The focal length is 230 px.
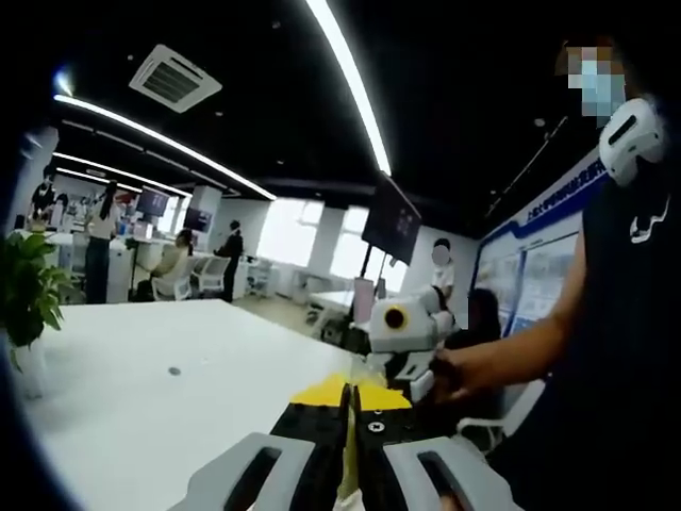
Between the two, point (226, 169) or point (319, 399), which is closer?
point (319, 399)

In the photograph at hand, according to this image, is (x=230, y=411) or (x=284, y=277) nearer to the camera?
(x=230, y=411)

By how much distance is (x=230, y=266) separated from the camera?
306.1 cm

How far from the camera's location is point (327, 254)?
464.7 centimetres

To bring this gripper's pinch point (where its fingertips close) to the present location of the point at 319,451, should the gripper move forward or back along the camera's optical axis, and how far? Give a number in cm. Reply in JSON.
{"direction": "back", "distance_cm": 7.4}

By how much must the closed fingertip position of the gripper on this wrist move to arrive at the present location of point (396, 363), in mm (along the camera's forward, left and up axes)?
(117, -54, -50)

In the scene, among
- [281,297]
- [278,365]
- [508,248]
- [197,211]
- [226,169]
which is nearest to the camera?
[278,365]

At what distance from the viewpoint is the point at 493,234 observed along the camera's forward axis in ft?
10.52

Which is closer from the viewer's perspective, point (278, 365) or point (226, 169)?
point (278, 365)

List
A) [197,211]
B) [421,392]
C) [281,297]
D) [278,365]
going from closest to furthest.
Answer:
[421,392] < [278,365] < [197,211] < [281,297]

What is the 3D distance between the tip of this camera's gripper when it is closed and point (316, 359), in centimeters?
76.3

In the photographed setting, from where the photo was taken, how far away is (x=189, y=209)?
267.0 centimetres

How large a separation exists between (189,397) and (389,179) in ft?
3.78

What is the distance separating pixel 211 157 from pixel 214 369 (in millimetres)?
4018

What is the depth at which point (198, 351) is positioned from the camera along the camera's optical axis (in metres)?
0.56

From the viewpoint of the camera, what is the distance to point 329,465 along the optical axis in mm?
47

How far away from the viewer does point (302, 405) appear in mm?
76

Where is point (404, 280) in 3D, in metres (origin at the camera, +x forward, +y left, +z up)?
(4.187, -1.006, -0.087)

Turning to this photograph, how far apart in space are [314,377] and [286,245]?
176.29 inches

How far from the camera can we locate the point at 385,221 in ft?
3.53

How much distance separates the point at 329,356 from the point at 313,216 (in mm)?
4330

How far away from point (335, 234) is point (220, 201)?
138.49 inches

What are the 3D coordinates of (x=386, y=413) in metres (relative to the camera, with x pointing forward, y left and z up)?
(0.075, -0.014, -0.053)

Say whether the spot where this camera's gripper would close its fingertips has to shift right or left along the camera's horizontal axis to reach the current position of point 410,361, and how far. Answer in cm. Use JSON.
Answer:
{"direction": "right", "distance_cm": 6.6}

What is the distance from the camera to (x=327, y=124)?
2.35 m

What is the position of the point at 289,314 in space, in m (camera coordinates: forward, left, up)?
(3.642, 1.036, -0.648)

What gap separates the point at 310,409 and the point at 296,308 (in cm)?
424.5
